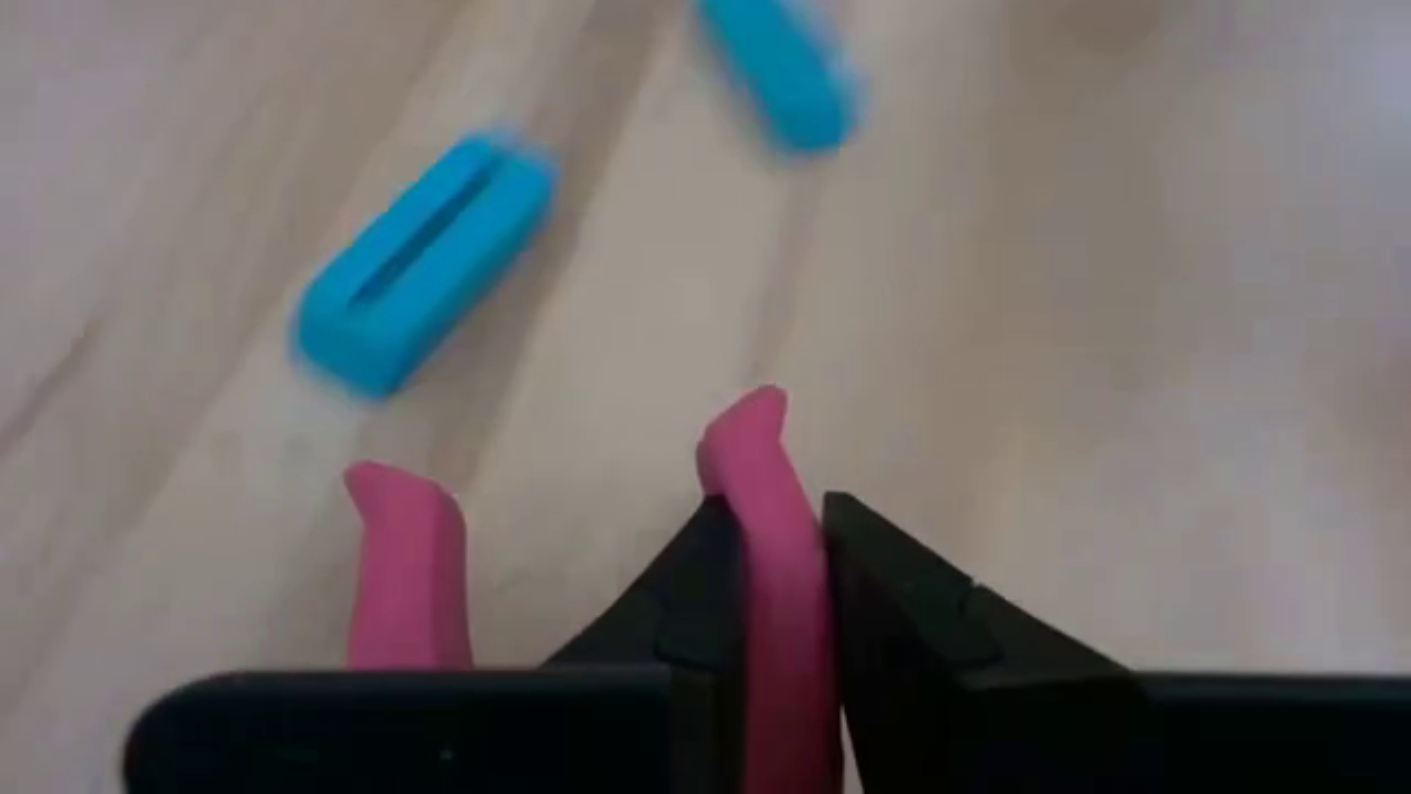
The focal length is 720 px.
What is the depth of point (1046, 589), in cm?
13.7
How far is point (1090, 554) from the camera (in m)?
0.143
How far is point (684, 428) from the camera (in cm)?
13.7
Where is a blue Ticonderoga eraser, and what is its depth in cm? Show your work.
Pixel: (424, 263)
Edge pixels: (381, 216), (475, 303)
Span in the image = √((475 - 381)² + (303 - 216)²) = 128 px
Physical span ≈ 2.2 cm
Distance from the camera = focal length · physical span / span in the image = 720 · 2.2 / 128 = 12.4 cm
